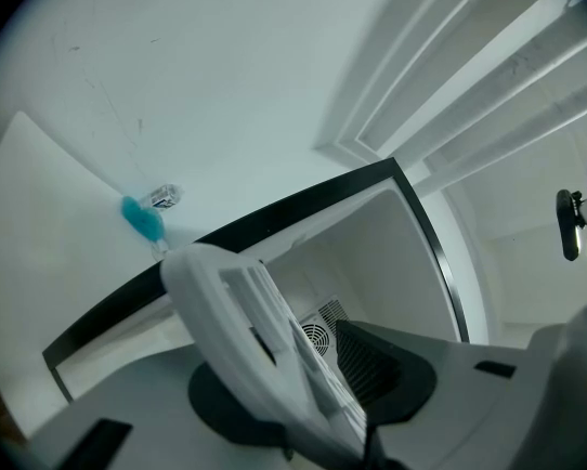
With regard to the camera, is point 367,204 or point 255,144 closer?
point 367,204

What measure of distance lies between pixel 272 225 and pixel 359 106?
861mm

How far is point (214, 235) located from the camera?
101mm

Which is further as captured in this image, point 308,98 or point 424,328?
point 308,98

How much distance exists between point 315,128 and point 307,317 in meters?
0.756

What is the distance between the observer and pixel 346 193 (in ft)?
0.414

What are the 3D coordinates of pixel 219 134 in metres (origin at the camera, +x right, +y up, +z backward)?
(-0.245, 0.324, -0.464)

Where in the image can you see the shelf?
[242, 327]

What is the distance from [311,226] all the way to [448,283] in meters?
0.166

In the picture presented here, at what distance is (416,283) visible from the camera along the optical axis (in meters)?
0.154

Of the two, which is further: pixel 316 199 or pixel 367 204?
pixel 367 204

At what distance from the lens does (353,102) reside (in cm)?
58.1

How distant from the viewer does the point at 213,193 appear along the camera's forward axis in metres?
0.620

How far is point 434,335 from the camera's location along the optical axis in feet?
0.484

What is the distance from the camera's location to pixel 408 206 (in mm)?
140

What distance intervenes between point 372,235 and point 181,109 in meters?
0.521

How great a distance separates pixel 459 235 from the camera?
0.969m

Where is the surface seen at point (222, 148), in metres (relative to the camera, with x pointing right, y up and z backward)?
(-0.258, 0.308, -0.528)
